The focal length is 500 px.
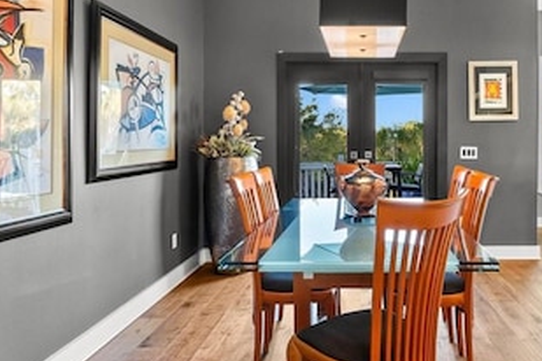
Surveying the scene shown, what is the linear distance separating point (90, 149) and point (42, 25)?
0.75 m

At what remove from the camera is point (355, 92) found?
498 centimetres

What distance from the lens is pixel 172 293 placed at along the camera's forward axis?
166 inches

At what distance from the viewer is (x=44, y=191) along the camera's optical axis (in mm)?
2636

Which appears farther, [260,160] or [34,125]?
[260,160]

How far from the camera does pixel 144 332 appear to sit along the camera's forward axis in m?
3.42

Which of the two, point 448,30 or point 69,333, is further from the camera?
point 448,30

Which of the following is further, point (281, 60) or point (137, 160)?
point (281, 60)

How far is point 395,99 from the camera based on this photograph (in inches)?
194

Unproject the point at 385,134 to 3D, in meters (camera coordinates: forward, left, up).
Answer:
(4.98, -1.17, 0.48)

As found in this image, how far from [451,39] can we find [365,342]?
12.3 feet

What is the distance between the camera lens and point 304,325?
7.40ft

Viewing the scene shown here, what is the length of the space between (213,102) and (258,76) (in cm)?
52

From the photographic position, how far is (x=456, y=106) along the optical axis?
472cm

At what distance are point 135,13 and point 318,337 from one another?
268cm

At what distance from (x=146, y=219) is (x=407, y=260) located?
2602 millimetres

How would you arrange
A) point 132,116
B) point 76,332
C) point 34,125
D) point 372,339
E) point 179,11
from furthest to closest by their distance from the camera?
point 179,11 > point 132,116 > point 76,332 > point 34,125 > point 372,339

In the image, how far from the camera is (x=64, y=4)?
272 centimetres

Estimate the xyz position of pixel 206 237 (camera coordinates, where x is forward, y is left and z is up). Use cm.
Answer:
(501, 56, -52)

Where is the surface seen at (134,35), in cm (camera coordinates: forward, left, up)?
(355, 88, 98)

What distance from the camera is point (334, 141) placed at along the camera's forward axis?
5.07m

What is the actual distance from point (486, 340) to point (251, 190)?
1.66 meters

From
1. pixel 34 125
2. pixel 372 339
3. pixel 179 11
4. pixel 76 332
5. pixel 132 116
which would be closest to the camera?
pixel 372 339
